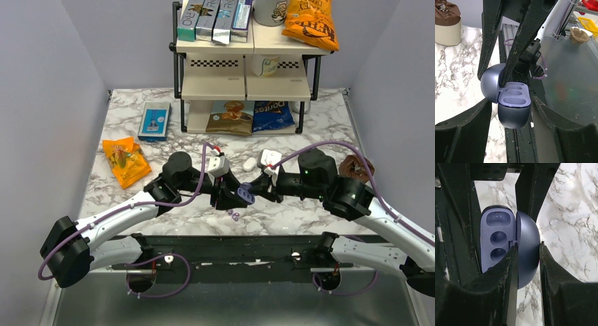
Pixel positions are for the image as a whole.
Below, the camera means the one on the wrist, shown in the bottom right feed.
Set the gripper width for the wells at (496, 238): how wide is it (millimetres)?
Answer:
13mm
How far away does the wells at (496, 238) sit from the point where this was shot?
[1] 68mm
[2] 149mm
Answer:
2
